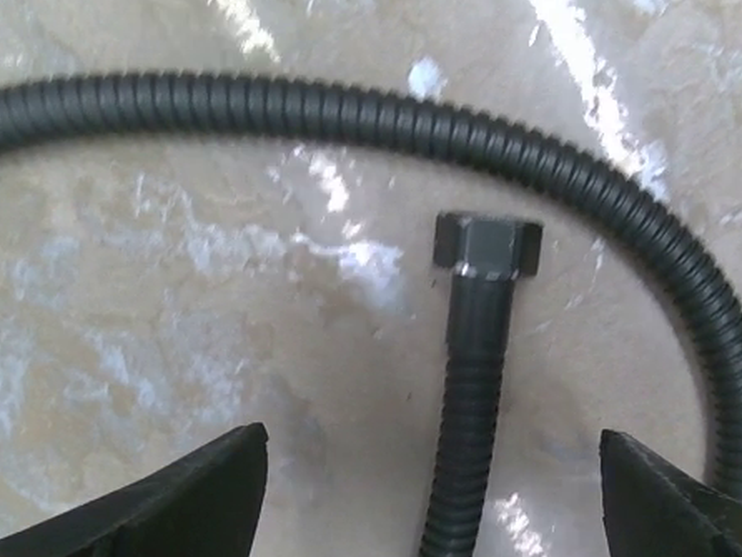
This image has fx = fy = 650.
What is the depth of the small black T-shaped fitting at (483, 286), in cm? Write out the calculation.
Real size: about 3.1 cm
Edge pixels: (478, 351), (490, 216)
Apparent size = sqrt((490 - 478)^2 + (351 - 216)^2) = 136 px
Distance = focal length * real size / apparent size = 650 * 3.1 / 136 = 14.8 cm
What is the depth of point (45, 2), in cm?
14.8
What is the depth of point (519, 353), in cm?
16.2
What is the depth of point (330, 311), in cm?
16.1
